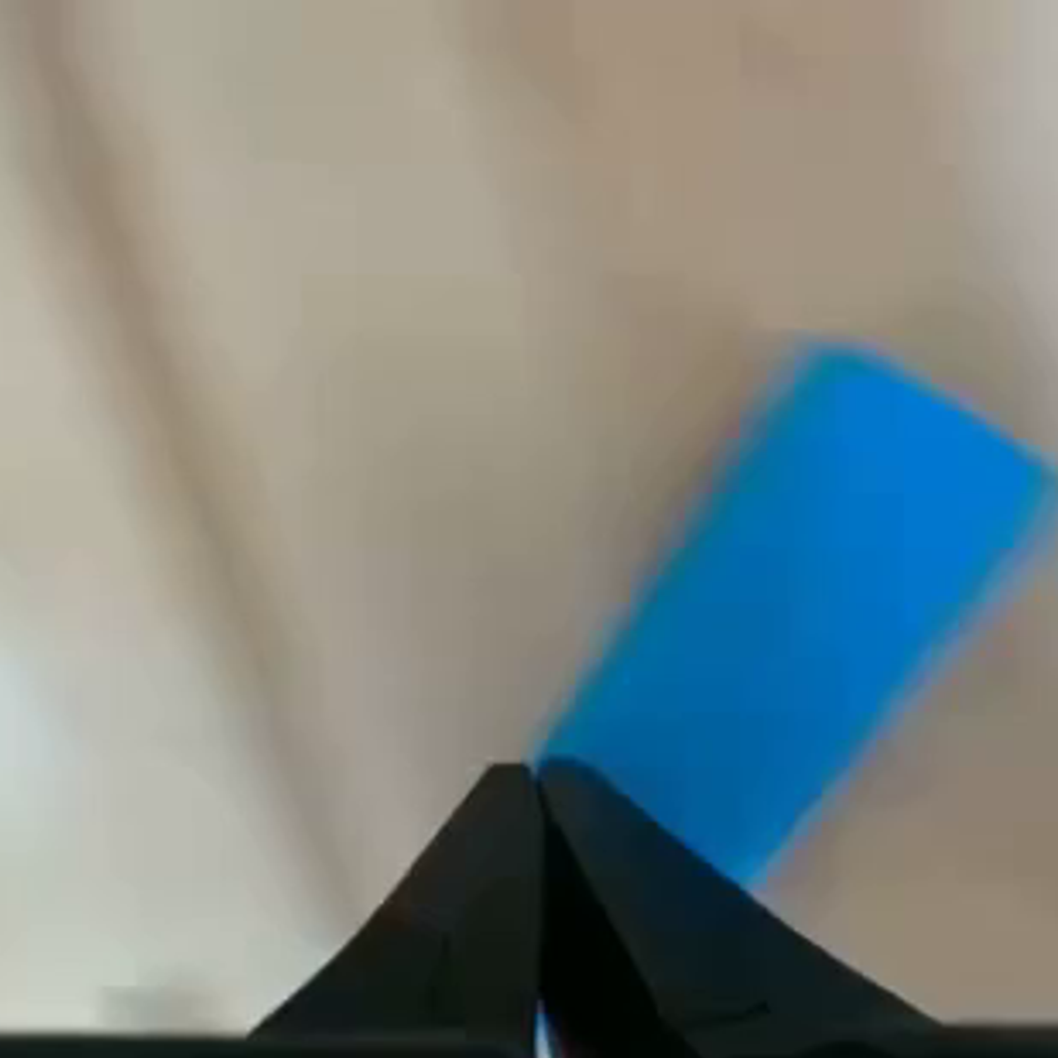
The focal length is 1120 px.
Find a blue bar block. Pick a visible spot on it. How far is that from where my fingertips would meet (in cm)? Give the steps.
Where the fingertips would meet: at (526, 811), depth ≈ 10.9 cm
Blue bar block: at (878, 501), depth ≈ 10.3 cm
Forward = object depth - fingertip depth = 10.3 - 10.9 = -0.6 cm
Right of the fingertips ≈ 3.2 cm
Down from the fingertips ≈ -3.0 cm
Total distance = sqrt(forward^2 + right^2 + down^2) = sqrt((-0.6)^2 + 3.2^2 + (-3.0)^2) = 4.4 cm
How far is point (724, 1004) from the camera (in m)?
0.062
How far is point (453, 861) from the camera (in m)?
0.082
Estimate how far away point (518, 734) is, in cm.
12.7
